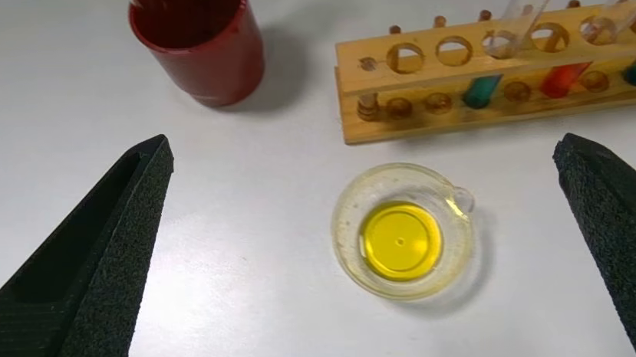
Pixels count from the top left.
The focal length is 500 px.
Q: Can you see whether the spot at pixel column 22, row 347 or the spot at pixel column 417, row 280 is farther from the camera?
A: the spot at pixel column 417, row 280
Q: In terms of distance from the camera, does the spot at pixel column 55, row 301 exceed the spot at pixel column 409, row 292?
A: no
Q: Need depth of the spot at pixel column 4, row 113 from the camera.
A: roughly 43.6 cm
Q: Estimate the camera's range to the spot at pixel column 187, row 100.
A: roughly 41.7 cm
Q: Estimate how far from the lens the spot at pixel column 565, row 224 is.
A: roughly 34.7 cm
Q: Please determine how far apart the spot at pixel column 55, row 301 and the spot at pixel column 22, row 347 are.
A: roughly 0.8 cm
